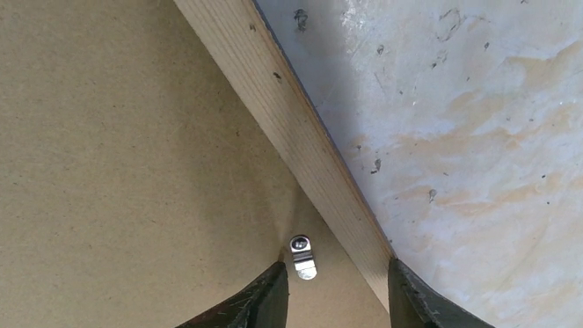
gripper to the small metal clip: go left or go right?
Left.
